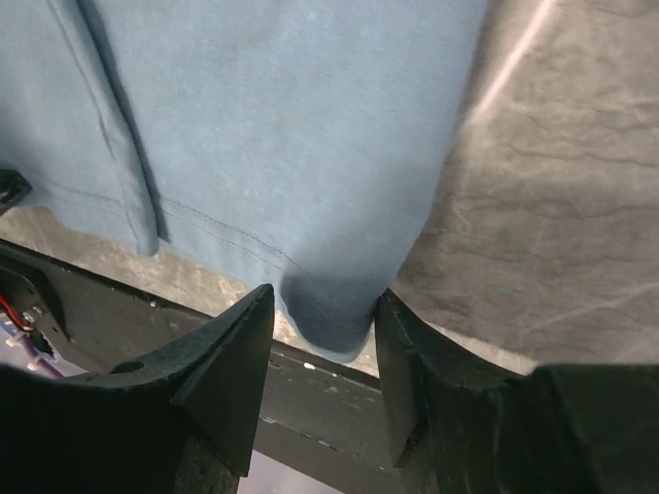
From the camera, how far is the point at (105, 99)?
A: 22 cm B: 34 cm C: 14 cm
C
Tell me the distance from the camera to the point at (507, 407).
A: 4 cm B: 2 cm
A
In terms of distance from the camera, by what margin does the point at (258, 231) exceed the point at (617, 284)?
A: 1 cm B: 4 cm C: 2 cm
B
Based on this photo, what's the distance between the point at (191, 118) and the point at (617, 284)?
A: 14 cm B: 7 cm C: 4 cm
A
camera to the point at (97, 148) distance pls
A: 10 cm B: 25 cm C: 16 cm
C
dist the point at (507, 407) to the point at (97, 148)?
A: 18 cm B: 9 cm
A
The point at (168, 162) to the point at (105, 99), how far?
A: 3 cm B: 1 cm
A
